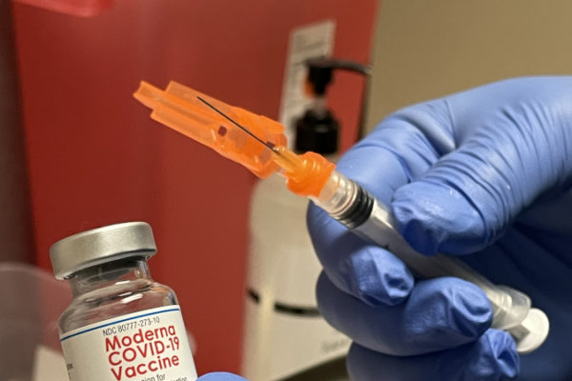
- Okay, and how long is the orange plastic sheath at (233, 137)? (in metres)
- About 0.044 m
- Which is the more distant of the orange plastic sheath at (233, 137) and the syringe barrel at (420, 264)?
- The syringe barrel
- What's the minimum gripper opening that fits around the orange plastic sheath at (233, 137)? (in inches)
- About 0.4 in
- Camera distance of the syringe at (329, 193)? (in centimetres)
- About 24.7 cm
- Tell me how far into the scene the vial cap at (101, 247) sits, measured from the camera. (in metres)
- About 0.219 m
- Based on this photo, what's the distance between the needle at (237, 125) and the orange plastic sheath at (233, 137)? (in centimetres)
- About 0.4 cm
